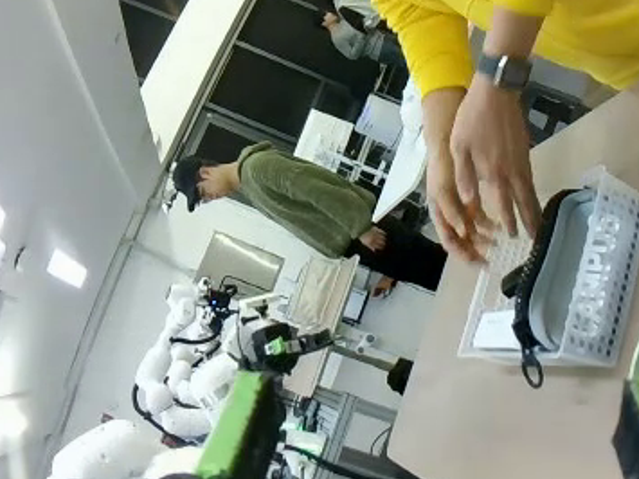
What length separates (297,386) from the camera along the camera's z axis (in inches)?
103.33

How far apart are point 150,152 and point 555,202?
4.98 meters

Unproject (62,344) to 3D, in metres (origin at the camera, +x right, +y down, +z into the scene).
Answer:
(-2.009, 0.831, 4.785)

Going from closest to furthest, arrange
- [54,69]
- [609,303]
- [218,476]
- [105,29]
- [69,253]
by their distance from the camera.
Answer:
[218,476], [609,303], [54,69], [105,29], [69,253]

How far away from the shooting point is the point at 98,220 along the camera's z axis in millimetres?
4707

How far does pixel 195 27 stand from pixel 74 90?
8.462 ft

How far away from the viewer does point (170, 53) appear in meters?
5.66

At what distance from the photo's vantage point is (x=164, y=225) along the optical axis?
18.768 ft

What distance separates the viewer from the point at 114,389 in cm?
550.2

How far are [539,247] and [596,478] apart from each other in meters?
0.25

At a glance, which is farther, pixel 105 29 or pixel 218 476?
pixel 105 29

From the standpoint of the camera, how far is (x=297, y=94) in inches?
230.95

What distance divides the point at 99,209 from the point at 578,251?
173.12 inches

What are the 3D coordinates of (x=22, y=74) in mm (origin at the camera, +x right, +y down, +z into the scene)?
(-1394, -726, 2751)

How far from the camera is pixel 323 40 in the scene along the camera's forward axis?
593.0 centimetres

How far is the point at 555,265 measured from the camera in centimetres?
65.4

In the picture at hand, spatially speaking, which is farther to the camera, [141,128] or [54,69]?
[141,128]

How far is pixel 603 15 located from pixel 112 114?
153.59 inches

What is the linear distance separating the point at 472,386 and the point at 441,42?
523mm

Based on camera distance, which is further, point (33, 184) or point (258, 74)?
point (258, 74)

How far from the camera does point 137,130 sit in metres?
4.79

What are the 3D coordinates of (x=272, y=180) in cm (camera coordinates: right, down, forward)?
(-18.1, -22.2, 249.3)

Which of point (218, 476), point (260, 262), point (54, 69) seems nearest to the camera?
point (218, 476)
